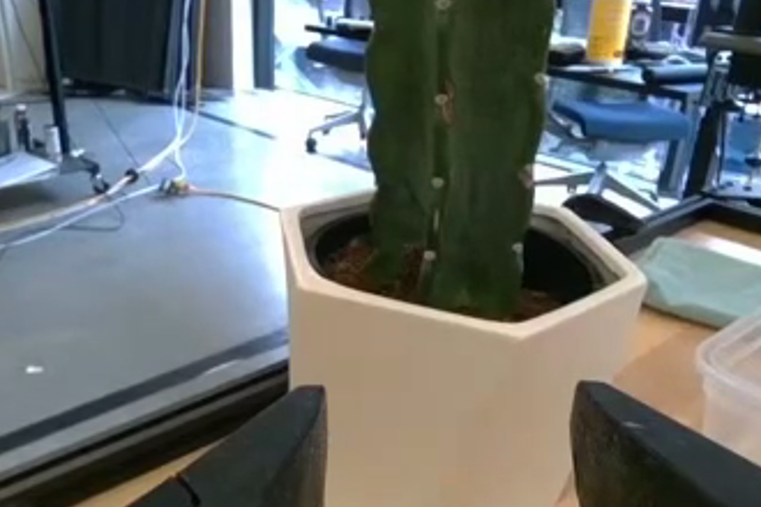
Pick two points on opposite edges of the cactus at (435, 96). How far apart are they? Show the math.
Physical size ≈ 5.8 cm
Edges: (374, 96), (543, 96)
Apparent size = 543 − 374 = 169 px
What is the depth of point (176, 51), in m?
3.672
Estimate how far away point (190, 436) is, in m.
0.384
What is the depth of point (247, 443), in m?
0.086
